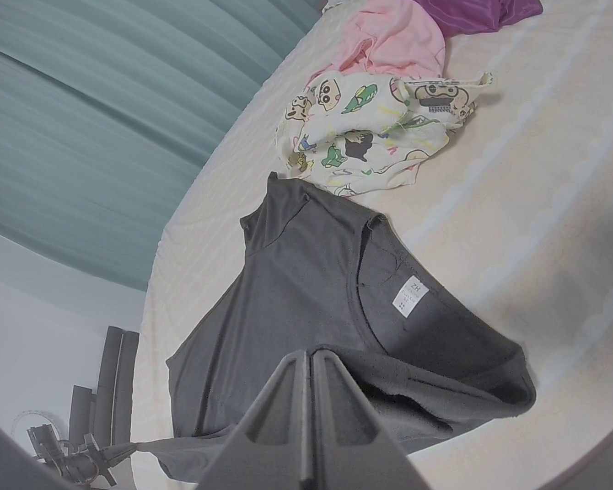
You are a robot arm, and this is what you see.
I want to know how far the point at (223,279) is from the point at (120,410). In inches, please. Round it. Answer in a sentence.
In the real scene, the point at (223,279) and the point at (120,410) are separated by 86 inches, point to point.
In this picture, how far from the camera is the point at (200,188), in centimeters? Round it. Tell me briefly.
The point at (200,188) is at a depth of 102 centimeters.
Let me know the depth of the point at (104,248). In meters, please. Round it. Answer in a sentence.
From the lens, the point at (104,248) is about 1.77 meters away.
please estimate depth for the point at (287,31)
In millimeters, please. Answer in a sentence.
The range from the camera to the point at (287,31) is 1083 millimeters.
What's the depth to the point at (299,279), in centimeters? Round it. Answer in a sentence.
Looking through the camera, the point at (299,279) is about 30 centimeters away.
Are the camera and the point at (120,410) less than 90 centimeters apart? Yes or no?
No.
